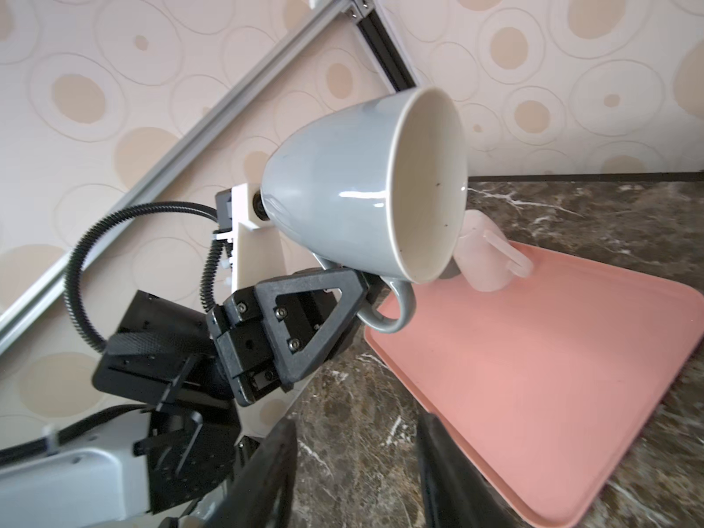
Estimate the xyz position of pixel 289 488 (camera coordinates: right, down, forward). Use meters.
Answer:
(-0.019, 0.063, 0.090)

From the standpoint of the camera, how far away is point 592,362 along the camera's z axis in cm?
31.1

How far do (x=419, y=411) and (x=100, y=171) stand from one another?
56.3 centimetres

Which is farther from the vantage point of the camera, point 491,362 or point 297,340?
point 491,362

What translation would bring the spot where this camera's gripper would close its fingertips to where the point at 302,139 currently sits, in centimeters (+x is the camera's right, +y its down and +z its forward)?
(-2.5, -10.7, 5.0)

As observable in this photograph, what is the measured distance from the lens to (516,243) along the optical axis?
1.515 feet

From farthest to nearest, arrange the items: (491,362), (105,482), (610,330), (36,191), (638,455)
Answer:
(36,191)
(491,362)
(610,330)
(638,455)
(105,482)

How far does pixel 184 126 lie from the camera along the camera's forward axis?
0.47 metres

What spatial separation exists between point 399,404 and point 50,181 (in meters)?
0.57

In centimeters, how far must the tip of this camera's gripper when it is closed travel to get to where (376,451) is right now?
37.7

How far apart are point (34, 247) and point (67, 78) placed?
0.22 meters

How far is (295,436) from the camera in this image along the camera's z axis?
0.319ft

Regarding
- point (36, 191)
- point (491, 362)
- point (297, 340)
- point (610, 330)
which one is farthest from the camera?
point (36, 191)

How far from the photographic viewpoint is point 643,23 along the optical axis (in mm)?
320

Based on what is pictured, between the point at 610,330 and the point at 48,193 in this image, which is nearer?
the point at 610,330

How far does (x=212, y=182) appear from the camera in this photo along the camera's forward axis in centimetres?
50.9

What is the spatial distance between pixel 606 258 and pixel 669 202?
0.10 meters

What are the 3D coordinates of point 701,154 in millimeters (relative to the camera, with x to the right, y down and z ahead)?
(442, -130, 364)

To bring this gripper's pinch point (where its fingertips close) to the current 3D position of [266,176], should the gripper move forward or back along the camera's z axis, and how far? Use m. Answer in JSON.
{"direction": "forward", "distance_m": 0.064}

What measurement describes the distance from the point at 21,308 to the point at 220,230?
1.327 ft

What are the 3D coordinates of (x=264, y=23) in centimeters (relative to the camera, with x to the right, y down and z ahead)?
(-14.6, -37.8, 49.4)

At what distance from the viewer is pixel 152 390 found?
219 millimetres

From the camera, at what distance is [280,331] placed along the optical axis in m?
0.19

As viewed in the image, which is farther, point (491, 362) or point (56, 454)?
point (491, 362)

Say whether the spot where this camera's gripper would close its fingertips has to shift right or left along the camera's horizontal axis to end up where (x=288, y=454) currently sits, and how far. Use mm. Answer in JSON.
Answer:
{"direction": "left", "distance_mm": 19}

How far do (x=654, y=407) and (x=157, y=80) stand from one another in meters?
0.70

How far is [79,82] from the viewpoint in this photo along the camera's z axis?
1.348 feet
